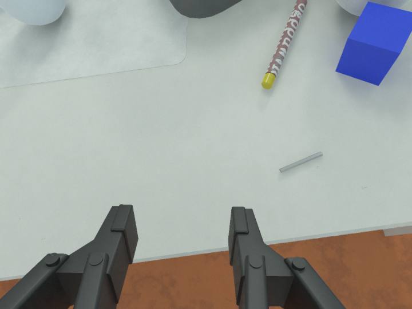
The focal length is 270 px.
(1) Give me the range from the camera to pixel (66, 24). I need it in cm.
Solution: About 29.7 centimetres from the camera.
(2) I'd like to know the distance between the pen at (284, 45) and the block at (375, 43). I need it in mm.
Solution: Close to 67 millimetres.
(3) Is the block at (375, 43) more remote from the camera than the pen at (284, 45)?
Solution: no
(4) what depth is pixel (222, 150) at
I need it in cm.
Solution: I'd say 21.1 centimetres.
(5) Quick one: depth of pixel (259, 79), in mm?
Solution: About 225 millimetres.
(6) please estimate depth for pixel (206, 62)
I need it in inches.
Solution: It's about 9.5 inches away.
